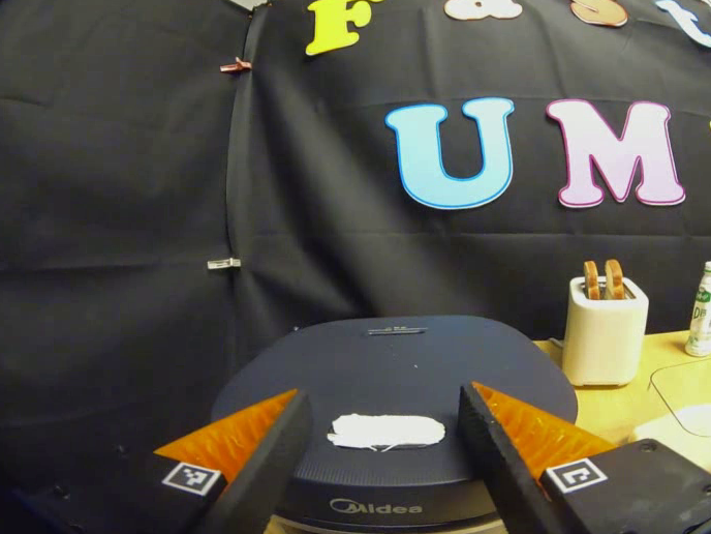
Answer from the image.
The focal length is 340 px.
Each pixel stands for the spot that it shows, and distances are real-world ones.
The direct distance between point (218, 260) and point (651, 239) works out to 117 cm.
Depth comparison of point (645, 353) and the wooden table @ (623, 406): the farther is point (645, 353).
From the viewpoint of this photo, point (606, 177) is 59 cm away.
